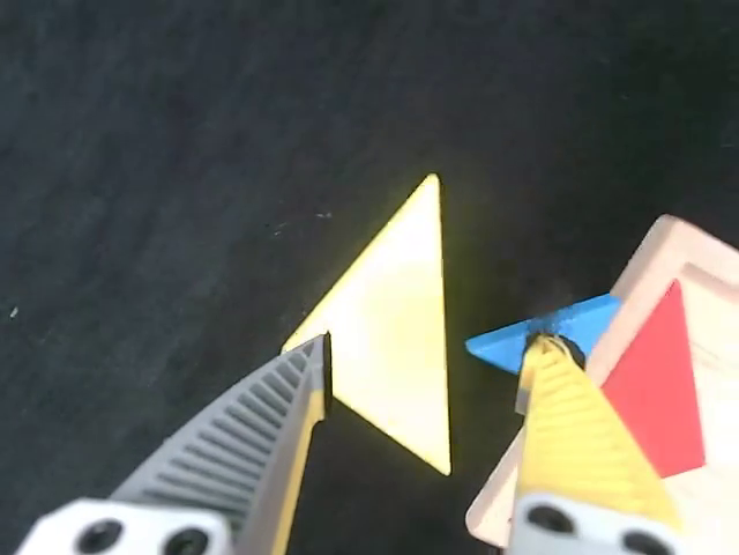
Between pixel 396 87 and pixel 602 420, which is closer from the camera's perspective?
pixel 602 420

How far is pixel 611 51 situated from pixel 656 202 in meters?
0.04

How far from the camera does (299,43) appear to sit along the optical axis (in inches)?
5.27

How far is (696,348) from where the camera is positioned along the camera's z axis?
0.16 m

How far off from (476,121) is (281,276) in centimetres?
6.9

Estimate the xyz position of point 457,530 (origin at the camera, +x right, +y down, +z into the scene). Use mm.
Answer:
(35, 90, 182)

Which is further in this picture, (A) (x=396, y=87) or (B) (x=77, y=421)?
(B) (x=77, y=421)

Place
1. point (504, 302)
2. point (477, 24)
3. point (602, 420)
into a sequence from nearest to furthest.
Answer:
1. point (602, 420)
2. point (477, 24)
3. point (504, 302)

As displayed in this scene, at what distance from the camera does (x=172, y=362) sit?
15.7cm

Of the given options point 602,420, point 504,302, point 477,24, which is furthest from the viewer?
point 504,302

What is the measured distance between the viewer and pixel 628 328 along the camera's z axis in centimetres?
15.6

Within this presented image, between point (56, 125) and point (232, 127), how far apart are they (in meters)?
0.04

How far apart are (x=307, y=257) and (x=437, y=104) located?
2.15 inches

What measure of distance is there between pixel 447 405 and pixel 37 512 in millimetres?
138

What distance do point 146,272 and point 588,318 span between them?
0.13 m

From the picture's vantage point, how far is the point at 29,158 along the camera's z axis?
138 millimetres

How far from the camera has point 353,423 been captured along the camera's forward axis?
0.17 m

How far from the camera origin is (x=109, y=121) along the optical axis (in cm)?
13.6

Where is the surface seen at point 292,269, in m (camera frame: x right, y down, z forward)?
(-0.019, 0.000, 0.151)

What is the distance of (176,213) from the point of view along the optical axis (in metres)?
0.14

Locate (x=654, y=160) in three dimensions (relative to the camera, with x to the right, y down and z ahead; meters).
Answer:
(0.083, -0.031, 0.148)

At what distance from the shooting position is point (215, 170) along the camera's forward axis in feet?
0.46
